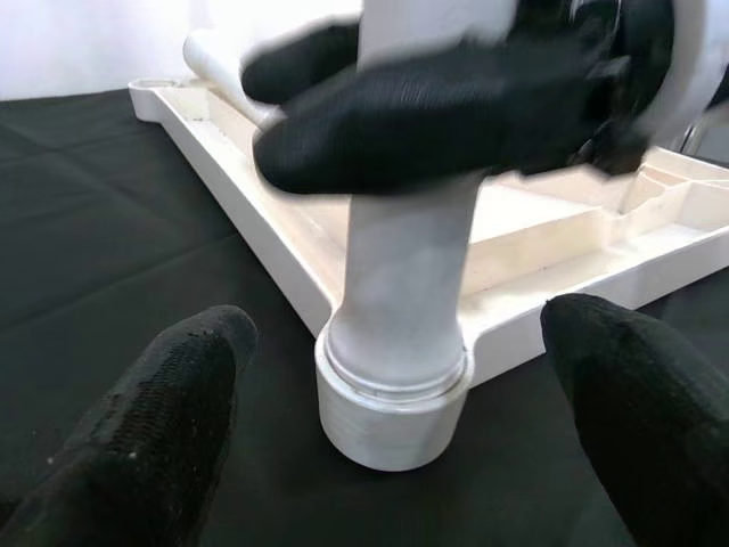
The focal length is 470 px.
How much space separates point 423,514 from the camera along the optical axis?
0.157m

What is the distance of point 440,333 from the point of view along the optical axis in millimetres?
143

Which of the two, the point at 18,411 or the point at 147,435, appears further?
the point at 18,411

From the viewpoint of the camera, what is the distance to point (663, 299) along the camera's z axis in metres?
0.271

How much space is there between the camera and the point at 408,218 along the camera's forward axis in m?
0.113

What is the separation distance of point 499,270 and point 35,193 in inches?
13.50

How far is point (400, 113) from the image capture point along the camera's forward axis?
0.258 ft

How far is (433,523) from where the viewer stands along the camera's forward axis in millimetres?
155

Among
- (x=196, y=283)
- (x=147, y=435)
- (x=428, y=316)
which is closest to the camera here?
(x=147, y=435)

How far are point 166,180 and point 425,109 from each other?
1.126ft

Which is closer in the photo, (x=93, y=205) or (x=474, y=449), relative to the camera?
(x=474, y=449)

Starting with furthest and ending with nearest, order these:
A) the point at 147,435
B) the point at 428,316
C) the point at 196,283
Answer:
1. the point at 196,283
2. the point at 428,316
3. the point at 147,435

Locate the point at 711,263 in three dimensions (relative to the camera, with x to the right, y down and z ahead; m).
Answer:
(0.215, -0.006, 0.289)

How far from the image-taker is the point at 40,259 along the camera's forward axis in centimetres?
27.8

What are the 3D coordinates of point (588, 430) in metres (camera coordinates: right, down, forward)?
(0.038, 0.027, 0.080)

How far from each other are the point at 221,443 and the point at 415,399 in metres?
0.080

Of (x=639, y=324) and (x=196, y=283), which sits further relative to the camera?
(x=196, y=283)

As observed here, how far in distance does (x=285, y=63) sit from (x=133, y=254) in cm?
19.0

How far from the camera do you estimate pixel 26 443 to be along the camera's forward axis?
6.79 inches

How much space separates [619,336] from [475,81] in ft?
0.163

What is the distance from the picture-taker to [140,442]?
0.060m

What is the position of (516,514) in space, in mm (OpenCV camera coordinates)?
(51, 83, 158)

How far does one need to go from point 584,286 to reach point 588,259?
0.425 feet
